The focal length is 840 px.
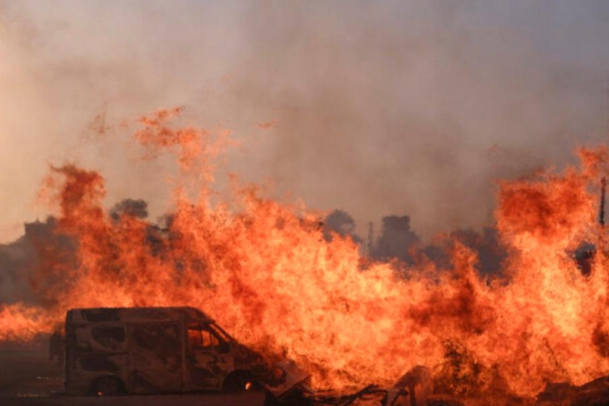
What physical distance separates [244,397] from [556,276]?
24.3 ft

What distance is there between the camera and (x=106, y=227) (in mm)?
28069

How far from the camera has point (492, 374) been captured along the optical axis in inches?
721

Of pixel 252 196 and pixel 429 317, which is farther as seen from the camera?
pixel 252 196

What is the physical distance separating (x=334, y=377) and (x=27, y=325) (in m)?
40.4

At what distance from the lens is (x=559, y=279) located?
60.1 feet

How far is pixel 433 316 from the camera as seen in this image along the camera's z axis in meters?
19.8

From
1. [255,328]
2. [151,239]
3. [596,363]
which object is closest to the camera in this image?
[596,363]

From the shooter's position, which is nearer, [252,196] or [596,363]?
[596,363]

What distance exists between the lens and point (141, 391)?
19.5 m

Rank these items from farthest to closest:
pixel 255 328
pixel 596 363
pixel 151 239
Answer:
pixel 151 239 → pixel 255 328 → pixel 596 363

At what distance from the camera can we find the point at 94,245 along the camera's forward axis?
91.5 ft

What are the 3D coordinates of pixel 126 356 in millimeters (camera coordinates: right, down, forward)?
(-4168, 3605, 19602)

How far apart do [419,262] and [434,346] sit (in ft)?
13.3

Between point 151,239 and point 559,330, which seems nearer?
point 559,330

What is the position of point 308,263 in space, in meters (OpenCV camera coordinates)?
(0.11, 1.55, 21.33)

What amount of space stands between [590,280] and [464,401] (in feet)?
12.6

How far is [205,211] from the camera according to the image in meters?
24.7

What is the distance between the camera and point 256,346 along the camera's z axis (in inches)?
821

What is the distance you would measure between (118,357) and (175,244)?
7511 mm

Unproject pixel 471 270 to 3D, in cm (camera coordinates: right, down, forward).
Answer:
(391, 158, 1965)

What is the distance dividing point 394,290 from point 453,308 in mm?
1543

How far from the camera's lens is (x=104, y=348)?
1959 centimetres
